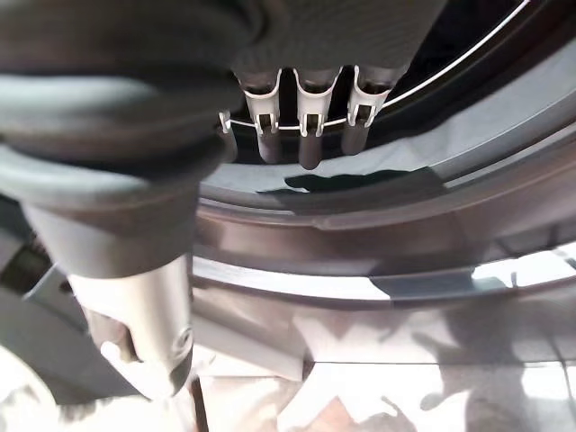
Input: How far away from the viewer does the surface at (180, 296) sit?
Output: Somewhere near 9.5cm.
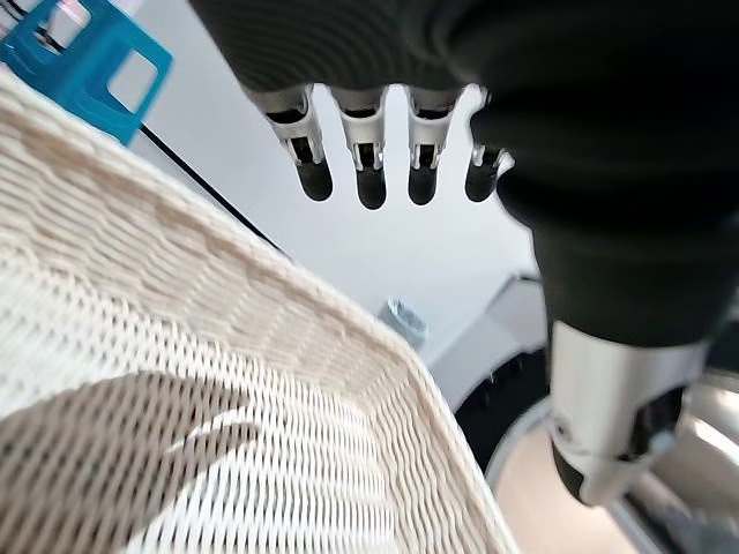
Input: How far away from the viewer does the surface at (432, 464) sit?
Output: Somewhere near 27.6cm.
